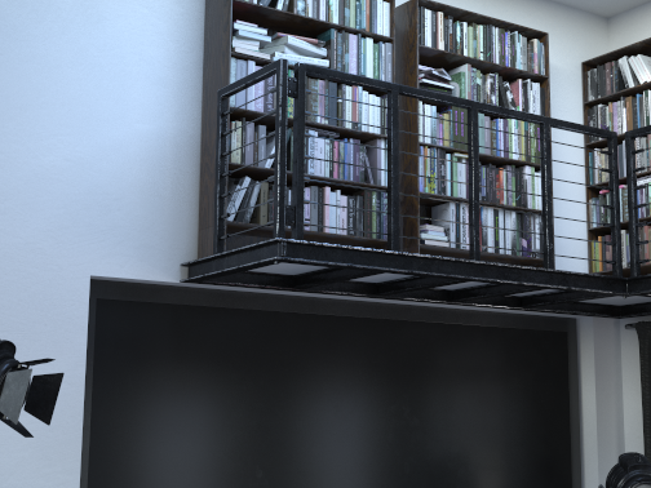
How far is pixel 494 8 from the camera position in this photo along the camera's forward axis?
724 centimetres

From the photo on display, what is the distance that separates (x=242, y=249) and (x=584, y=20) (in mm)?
3587

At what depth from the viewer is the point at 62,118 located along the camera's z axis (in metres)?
5.58

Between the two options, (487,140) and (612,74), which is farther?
(612,74)

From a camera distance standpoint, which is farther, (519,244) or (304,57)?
(519,244)

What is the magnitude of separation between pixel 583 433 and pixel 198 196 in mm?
3079

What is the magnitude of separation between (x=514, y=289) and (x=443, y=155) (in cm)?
88

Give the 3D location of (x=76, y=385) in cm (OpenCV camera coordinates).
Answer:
(-115, 66, 545)

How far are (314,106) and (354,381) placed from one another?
1557mm

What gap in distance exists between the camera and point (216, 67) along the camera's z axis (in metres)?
5.90

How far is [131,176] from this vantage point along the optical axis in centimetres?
573

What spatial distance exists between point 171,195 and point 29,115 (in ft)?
2.61

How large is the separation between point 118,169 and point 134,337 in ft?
2.73

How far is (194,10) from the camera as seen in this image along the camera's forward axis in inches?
238

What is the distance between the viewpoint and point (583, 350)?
24.3ft

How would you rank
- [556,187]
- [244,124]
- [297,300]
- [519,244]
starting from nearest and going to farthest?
[244,124] → [297,300] → [519,244] → [556,187]

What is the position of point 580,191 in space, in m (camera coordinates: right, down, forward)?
(1.68, -0.34, 7.45)

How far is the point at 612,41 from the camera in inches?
306

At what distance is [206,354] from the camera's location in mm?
5954

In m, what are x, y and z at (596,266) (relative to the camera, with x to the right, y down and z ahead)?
(1.76, 0.15, 7.35)

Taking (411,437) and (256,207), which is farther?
(411,437)

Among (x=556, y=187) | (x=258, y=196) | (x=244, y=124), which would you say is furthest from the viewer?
(x=556, y=187)

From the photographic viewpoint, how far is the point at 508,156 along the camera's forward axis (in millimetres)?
6748
